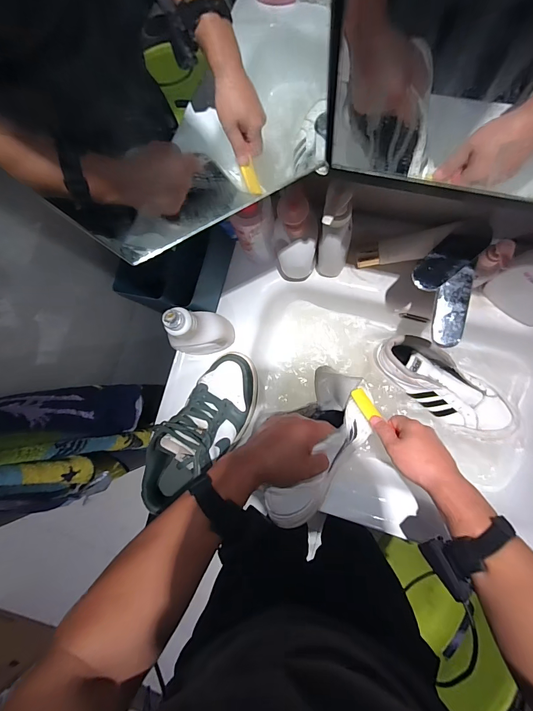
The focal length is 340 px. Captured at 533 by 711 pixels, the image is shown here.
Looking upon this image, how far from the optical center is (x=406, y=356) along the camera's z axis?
0.650 meters

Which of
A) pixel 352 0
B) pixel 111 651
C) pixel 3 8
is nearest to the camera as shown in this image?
pixel 111 651

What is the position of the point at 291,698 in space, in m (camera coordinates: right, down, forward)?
(0.020, 0.267, 0.267)

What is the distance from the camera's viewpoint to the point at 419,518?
552mm

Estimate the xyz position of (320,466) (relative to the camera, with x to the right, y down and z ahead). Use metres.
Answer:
(0.072, 0.148, 0.458)

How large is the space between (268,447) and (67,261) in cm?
38.3

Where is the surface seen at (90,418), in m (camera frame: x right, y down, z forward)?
(-0.253, 0.090, 0.492)

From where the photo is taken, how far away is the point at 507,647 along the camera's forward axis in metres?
0.337

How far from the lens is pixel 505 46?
0.533 metres

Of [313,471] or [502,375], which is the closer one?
[313,471]

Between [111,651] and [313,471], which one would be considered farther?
[313,471]

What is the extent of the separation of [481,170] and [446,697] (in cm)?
108.1

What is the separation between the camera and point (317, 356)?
2.298ft

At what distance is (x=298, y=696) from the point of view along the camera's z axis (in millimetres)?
269

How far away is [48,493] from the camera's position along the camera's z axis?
0.445 m

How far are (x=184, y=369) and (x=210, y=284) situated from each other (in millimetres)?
167

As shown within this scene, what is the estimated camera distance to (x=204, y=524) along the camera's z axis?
370mm

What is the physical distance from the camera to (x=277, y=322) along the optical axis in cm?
70.3

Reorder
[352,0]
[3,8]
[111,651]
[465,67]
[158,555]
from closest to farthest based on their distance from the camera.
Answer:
[111,651], [158,555], [3,8], [352,0], [465,67]

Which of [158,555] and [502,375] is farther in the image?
[502,375]

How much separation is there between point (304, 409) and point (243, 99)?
528 millimetres

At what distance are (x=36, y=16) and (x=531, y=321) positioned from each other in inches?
33.56

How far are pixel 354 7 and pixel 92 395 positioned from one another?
647mm
